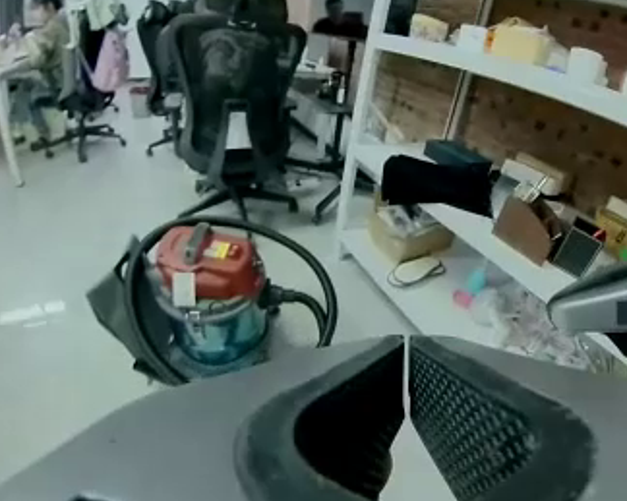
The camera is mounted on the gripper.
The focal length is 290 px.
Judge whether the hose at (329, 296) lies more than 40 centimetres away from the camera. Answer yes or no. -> yes
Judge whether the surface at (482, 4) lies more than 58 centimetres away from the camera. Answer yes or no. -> yes
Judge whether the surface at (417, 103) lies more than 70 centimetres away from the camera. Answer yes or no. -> yes
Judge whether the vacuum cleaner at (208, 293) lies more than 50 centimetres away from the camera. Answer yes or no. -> yes
